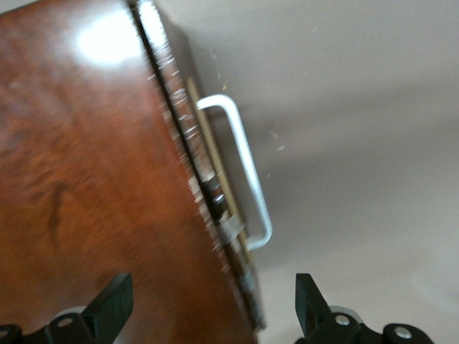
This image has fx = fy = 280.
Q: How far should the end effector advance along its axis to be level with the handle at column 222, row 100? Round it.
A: 14 cm.
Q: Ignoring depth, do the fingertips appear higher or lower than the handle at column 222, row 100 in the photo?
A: Lower.
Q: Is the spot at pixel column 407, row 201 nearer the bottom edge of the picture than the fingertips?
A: No.
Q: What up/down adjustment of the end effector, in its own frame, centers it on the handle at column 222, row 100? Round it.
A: 13 cm up.
